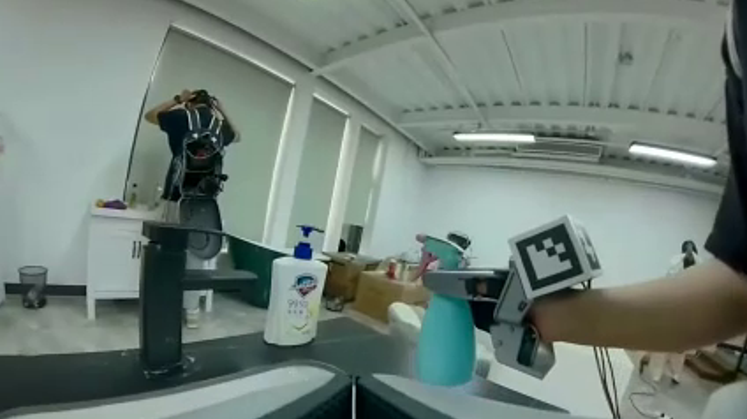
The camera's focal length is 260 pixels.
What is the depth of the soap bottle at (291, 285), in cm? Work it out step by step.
Actual size ≈ 7.9 cm
Edges: (271, 283), (320, 289)
Size in pixels = sqrt((320 - 271)^2 + (289 - 283)^2) = 49 px
Depth = focal length * actual size / size in pixels = 260 * 7.9 / 49 = 41.9 cm
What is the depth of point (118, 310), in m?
1.669
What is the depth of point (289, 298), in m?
0.406
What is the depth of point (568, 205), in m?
3.482
